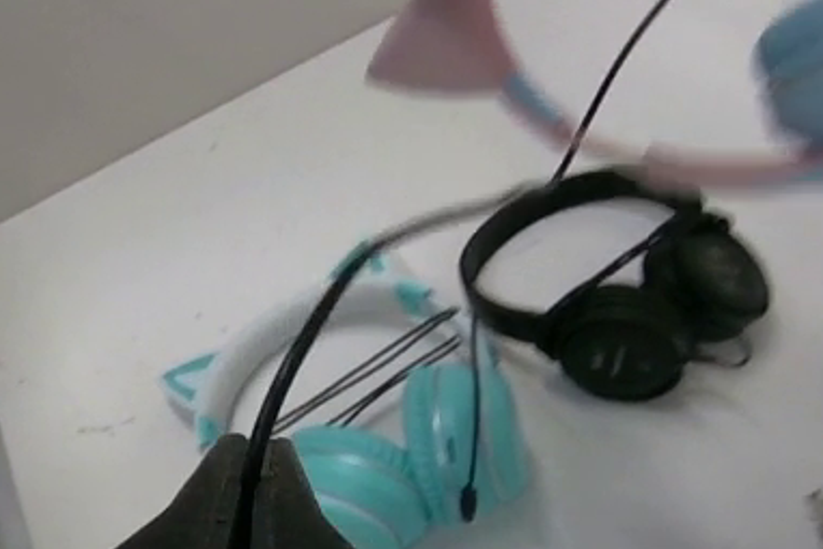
I want to know how far the pink cat ear is from the camera.
10.8 inches
Report the depth value at the headphones at <625, 341>.
17.5 inches
need width of the headphones at <625, 341>
5.1 inches
